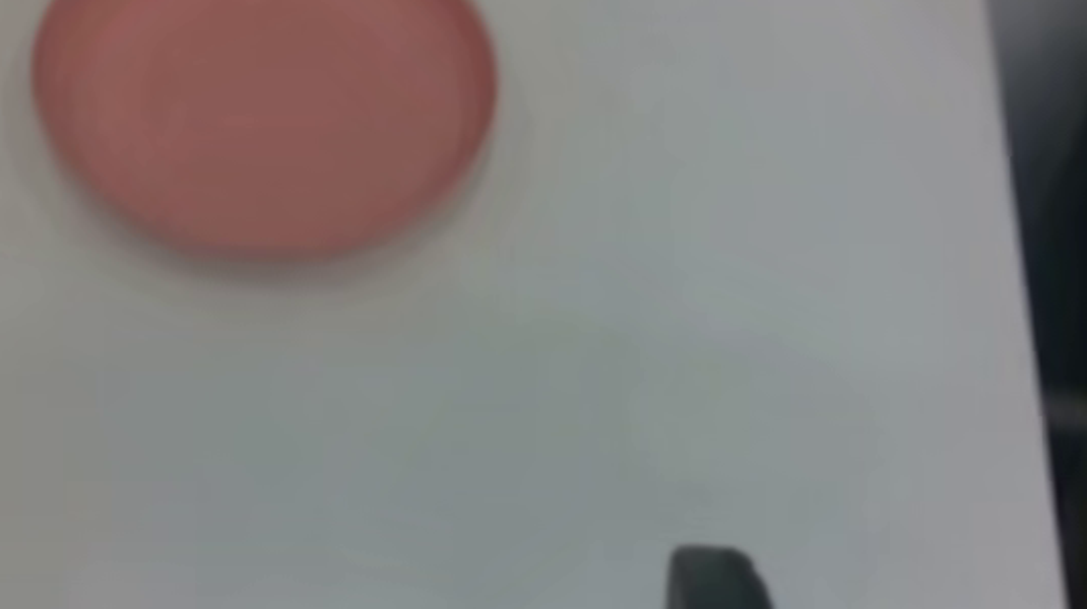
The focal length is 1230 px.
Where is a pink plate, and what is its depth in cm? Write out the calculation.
Position in the image: (265, 80)
Endpoints: (33, 82), (496, 82)
Apparent size = 496 - 33 = 463 px
Physical size ≈ 20.4 cm
Depth = focal length × physical size / apparent size = 1230 × 20.4 / 463 = 54.2 cm
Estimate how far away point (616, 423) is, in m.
0.498
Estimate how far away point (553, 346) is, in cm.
51.3
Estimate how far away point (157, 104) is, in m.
0.551
